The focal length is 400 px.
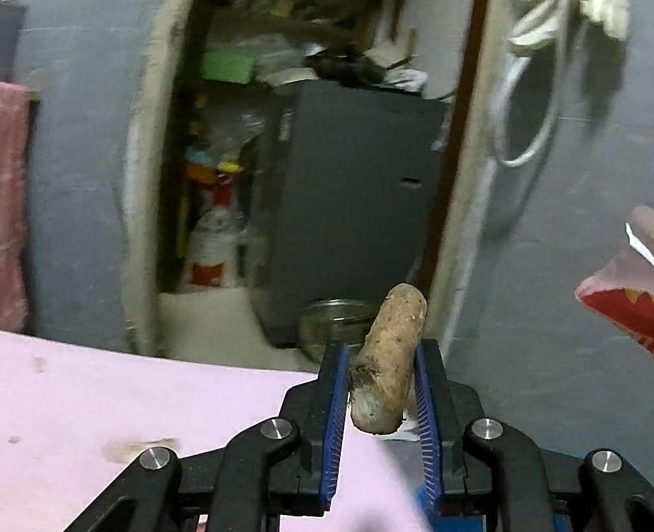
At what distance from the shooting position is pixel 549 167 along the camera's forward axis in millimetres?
777

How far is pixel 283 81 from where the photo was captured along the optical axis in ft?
5.421

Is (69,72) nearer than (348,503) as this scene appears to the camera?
No

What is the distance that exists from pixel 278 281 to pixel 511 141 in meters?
0.767

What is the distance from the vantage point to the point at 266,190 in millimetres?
1337

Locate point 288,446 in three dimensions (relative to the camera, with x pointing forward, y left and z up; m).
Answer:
(0.076, 0.009, -0.037)

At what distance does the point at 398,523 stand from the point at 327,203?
3.340 ft

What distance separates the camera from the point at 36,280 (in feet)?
2.164

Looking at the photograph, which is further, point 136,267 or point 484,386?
point 484,386

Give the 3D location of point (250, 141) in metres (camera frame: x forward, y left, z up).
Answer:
(1.620, 0.333, 0.522)

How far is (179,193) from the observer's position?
4.928 ft

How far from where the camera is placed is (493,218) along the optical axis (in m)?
0.890

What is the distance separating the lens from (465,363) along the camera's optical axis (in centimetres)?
102.2

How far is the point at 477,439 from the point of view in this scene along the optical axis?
0.233 ft

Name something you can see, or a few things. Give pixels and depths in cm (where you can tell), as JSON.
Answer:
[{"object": "doorway", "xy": [311, 137], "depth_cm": 109.0}, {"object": "pink table", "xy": [50, 411]}, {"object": "brown root-like stub", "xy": [389, 358], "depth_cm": 11.2}, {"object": "metal pot", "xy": [337, 323], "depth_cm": 105.9}, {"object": "grey cabinet", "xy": [356, 202], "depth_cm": 119.9}]

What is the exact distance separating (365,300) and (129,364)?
1.024 metres

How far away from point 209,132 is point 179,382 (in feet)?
5.443
